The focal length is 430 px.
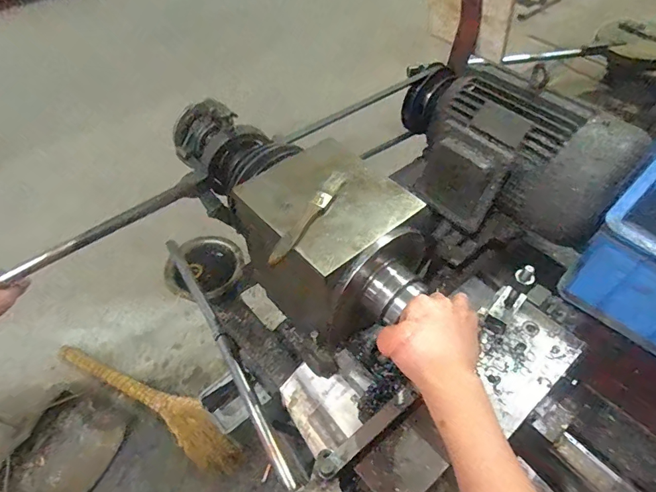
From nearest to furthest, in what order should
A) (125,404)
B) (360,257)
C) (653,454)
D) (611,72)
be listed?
(360,257) → (653,454) → (611,72) → (125,404)

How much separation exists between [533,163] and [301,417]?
50.6 centimetres

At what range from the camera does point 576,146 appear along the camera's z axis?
1.954 feet

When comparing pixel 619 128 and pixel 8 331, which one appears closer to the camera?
pixel 619 128

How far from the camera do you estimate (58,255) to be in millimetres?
583

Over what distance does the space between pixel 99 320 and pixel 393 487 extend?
5.105ft

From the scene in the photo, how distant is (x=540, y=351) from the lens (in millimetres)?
475

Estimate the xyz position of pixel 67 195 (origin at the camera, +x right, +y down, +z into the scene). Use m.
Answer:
(-1.002, -0.193, 1.682)

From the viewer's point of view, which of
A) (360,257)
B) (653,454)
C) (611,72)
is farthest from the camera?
(611,72)

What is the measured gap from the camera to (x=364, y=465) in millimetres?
439

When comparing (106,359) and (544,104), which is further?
(106,359)

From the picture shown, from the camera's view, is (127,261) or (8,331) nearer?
(8,331)

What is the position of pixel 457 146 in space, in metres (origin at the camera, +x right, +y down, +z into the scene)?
(0.190, -0.145, 0.632)

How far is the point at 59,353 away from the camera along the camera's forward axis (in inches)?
59.18

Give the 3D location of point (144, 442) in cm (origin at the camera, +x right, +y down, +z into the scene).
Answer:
(-56.1, 60.2, 128.7)

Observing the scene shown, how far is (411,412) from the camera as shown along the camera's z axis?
0.46 metres

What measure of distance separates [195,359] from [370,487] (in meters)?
1.20

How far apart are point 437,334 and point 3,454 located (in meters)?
1.43

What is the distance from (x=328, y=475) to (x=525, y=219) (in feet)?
1.58

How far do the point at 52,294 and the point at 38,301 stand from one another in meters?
0.05

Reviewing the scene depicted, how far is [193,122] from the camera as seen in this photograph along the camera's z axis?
679 millimetres

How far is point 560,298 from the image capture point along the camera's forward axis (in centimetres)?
54.4

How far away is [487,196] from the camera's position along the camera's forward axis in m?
0.63
